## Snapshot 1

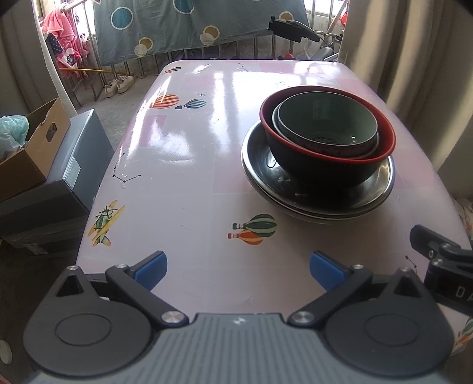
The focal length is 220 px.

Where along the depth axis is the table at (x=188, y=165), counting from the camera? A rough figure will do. 314 millimeters.
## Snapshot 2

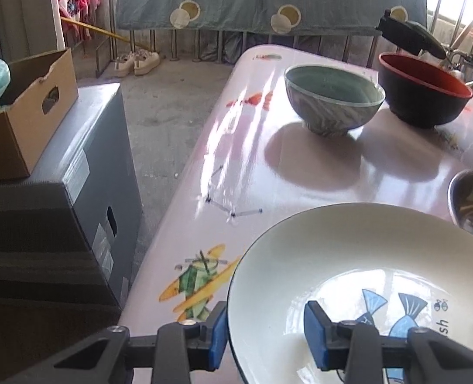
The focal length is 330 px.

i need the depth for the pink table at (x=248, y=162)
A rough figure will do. 339 millimeters.
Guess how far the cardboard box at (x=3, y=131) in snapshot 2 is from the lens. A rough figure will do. 409 millimeters.
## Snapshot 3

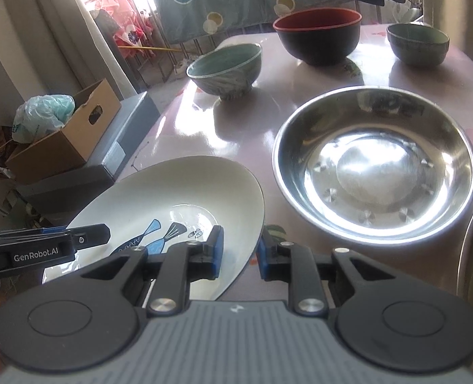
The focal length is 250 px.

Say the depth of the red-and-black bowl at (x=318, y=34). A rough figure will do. 330 millimeters.
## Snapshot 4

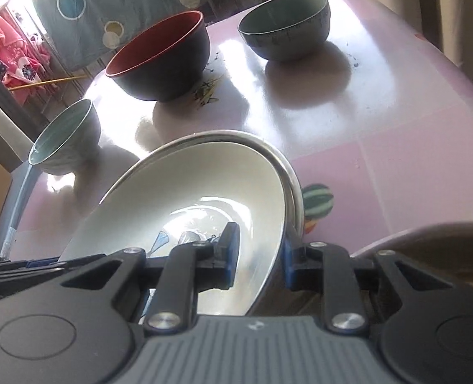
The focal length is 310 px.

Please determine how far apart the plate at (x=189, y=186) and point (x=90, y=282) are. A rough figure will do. 148 millimeters.
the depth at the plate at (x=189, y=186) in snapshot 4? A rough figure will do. 224 millimeters.
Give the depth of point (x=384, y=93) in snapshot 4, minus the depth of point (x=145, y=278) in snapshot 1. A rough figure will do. 158 millimeters.
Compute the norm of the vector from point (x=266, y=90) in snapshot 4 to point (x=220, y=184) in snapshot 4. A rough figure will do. 173 millimeters.
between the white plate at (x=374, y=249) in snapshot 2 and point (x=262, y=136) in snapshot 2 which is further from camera Point (x=262, y=136) in snapshot 2.
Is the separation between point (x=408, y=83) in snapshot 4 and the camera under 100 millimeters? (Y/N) N.
